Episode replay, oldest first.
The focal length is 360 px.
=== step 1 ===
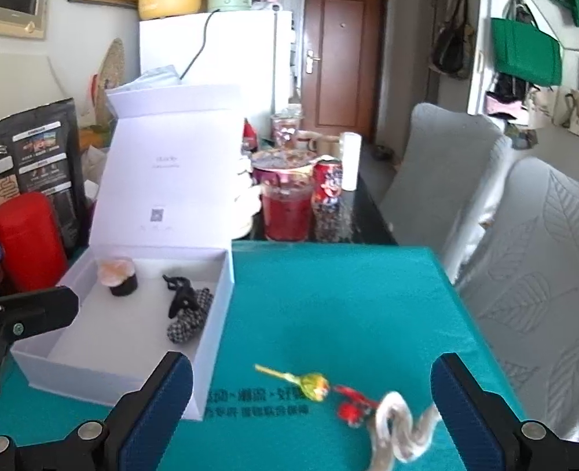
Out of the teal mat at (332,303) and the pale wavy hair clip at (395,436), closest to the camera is the pale wavy hair clip.
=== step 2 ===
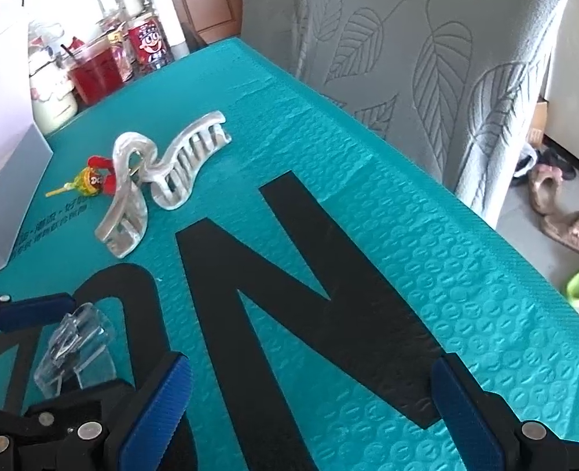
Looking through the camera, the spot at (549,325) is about 111 mm away.
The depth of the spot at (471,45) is 279 mm.
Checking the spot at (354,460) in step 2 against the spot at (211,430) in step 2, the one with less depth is the spot at (354,460) in step 2.
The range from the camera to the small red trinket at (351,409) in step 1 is 297 mm.
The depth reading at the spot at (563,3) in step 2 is 179 mm.
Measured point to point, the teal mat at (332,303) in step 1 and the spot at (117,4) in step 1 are 1153 mm apart.
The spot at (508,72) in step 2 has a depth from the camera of 252 mm.
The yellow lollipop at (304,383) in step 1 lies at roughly 324 mm from the camera.
